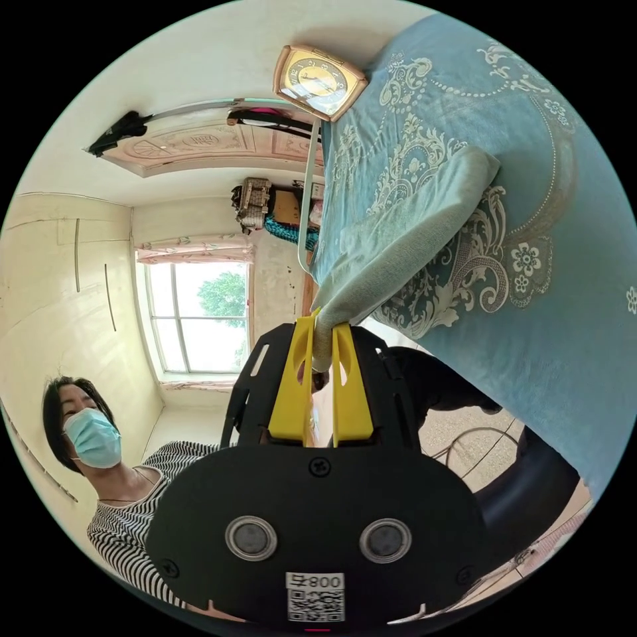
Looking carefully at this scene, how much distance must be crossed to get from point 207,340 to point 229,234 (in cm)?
204.4

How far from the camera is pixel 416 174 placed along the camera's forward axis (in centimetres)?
26.7

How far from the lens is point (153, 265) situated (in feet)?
7.708

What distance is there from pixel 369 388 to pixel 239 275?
3279mm

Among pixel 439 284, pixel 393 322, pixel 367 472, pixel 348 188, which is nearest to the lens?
pixel 367 472

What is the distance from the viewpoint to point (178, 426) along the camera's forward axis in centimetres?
282.7

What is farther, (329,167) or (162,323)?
(162,323)

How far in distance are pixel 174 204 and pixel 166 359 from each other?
3085 mm

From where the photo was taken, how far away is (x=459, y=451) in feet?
2.028

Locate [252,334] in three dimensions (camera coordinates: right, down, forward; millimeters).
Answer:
(-1184, 184, 3279)

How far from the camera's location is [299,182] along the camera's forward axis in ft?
5.959

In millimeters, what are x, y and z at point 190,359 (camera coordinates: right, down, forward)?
(-2672, 741, 3341)

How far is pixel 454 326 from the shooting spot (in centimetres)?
20.4

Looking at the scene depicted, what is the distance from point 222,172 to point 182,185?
74.6 centimetres

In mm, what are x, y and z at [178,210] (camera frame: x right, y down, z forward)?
(-2213, -1794, 2137)

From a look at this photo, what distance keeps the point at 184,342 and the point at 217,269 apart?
1.649 meters

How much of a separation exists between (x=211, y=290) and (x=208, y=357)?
4.631ft

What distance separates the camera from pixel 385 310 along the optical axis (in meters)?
0.355

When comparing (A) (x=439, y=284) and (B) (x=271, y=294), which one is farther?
(B) (x=271, y=294)

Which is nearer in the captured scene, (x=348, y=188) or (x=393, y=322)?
(x=393, y=322)

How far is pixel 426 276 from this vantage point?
0.830 feet

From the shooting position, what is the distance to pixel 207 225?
2347 millimetres

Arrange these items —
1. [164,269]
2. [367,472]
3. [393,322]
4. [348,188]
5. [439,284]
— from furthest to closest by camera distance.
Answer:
[164,269]
[348,188]
[393,322]
[439,284]
[367,472]
